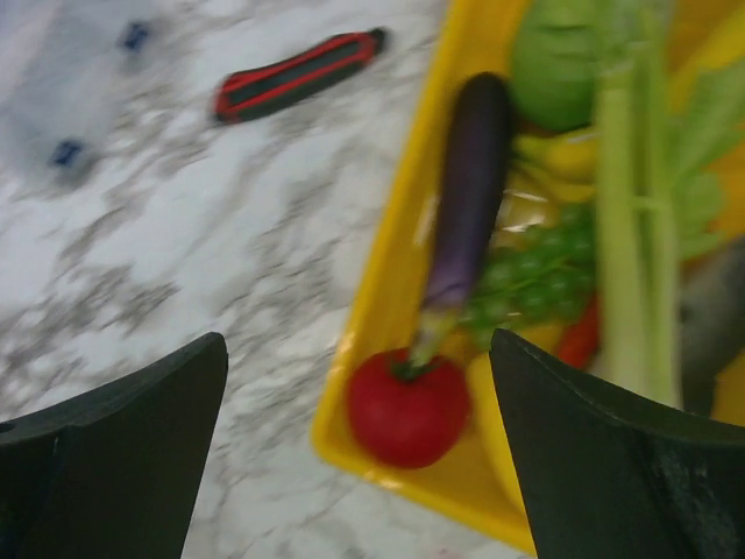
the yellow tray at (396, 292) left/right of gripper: Right.
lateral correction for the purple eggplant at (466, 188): Right.
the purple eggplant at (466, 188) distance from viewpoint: 29.3cm.
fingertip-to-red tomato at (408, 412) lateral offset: 2.5cm to the right.
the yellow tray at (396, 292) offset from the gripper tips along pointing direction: 12.0cm.
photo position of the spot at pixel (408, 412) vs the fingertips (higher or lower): Lower.
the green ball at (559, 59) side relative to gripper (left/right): Right.
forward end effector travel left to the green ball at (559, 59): 17.3cm.
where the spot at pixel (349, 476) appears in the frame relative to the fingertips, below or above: Below.
